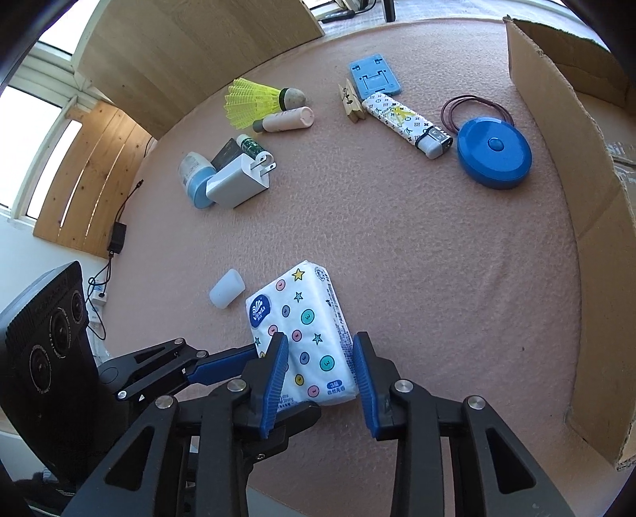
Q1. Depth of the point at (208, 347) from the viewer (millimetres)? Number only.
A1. 198

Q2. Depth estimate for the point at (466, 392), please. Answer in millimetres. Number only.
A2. 100

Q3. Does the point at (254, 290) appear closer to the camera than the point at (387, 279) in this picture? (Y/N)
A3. N

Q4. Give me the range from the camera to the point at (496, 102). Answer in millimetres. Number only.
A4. 113

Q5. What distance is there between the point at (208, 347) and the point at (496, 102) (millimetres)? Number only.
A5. 316

